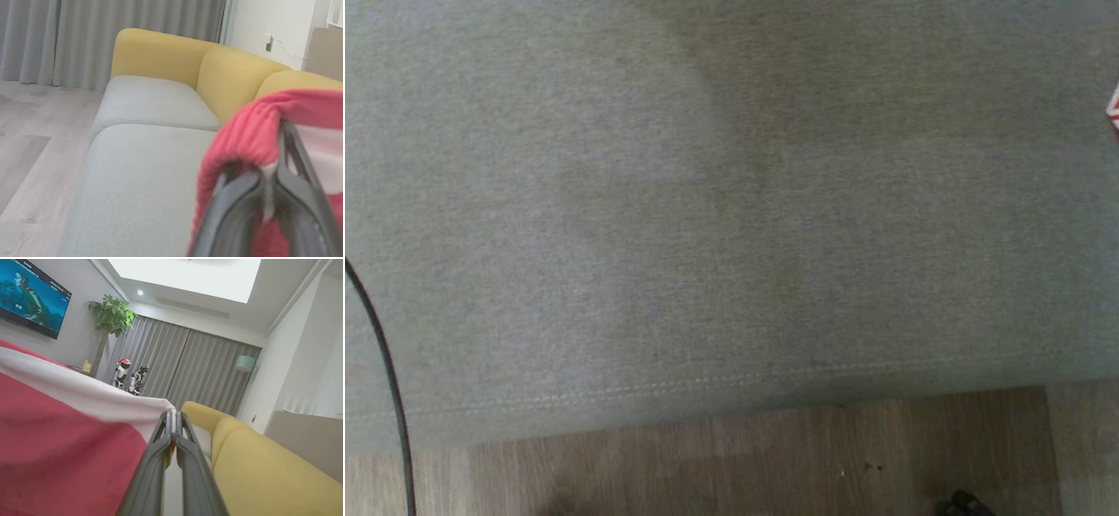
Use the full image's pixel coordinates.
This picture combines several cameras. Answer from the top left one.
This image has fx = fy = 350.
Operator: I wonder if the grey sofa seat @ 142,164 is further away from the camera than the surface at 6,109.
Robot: Nope
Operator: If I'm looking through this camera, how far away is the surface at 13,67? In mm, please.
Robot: 3417 mm.
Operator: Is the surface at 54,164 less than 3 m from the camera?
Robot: Yep
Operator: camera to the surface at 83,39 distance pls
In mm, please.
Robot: The camera is 3411 mm from the surface at 83,39.
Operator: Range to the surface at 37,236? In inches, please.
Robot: About 51.7 in.
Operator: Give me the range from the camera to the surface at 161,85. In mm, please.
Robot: 2348 mm from the camera.
